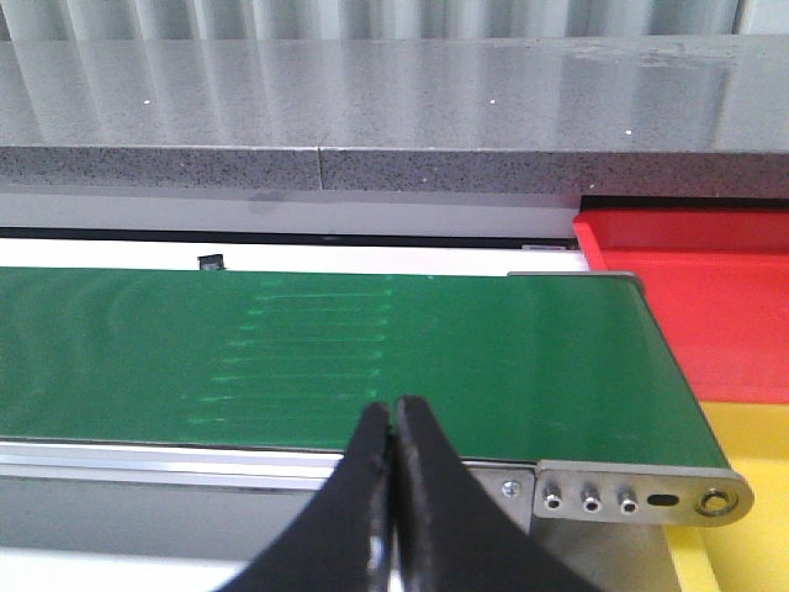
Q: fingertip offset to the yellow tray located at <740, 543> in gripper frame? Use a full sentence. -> The displacement from the fingertips to the yellow tray located at <740, 543> in the end-effector frame is 0.157 metres to the right, 0.140 metres down and 0.125 metres forward.
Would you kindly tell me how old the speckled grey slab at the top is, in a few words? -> Sorry, I can't tell its age.
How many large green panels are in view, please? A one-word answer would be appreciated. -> One
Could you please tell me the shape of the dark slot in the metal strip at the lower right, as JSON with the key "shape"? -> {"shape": "oval"}
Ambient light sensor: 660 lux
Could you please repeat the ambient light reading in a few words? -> It is 660 lux.
